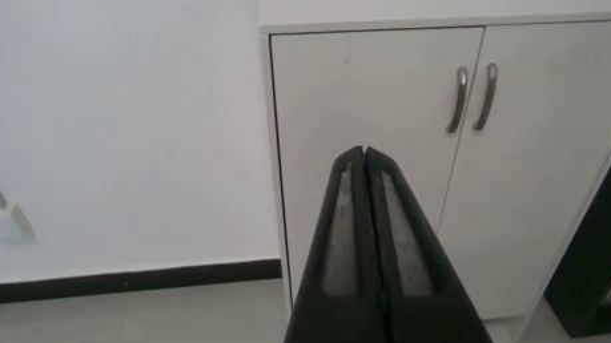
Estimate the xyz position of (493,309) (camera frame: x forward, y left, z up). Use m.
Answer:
(0.783, -0.348, -0.256)

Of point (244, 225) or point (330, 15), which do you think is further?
point (244, 225)

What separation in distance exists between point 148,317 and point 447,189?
2.352 ft

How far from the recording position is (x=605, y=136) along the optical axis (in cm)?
54.1

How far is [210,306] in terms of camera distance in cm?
96.8

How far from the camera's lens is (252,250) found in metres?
0.97

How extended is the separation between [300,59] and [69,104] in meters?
0.47

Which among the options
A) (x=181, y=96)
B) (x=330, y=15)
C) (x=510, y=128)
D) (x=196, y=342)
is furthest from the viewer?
(x=196, y=342)

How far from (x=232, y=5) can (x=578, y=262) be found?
2.597 ft

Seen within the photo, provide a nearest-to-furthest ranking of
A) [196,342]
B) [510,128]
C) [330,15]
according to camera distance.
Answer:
[330,15]
[510,128]
[196,342]

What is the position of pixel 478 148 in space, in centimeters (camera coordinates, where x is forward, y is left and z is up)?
(53.0, -21.5, 2.9)

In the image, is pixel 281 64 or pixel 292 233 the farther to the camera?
pixel 292 233

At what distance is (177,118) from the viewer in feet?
2.46

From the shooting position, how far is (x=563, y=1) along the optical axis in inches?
18.09

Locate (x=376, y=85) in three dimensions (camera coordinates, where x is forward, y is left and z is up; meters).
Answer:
(0.454, -0.074, 0.090)

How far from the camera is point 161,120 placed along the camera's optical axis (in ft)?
2.46

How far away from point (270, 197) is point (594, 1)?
0.62 meters

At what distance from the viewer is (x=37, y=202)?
833 millimetres

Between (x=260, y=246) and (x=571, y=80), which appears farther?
(x=260, y=246)

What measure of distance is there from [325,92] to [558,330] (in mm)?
823

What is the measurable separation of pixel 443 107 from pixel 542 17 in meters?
0.13

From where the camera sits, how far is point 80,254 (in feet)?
3.04

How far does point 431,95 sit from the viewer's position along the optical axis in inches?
18.56
